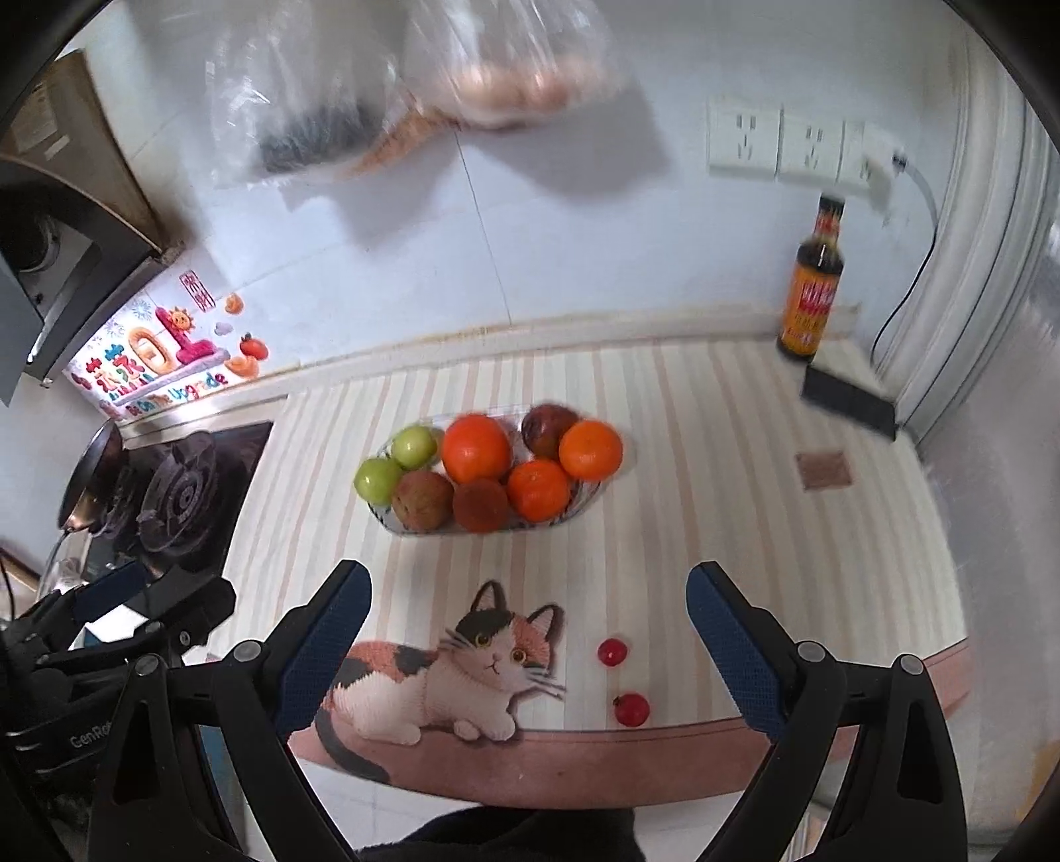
Question: If arms enter from the left and right edges of the photo and the nearer arm always does the grasp, should the right arm take the bottle at pixel 819,267?
Answer: yes

Question: After rotating the photo 90 degrees clockwise, is the bottle at pixel 819,267 lower or higher than the small orange at pixel 590,450?
Answer: lower

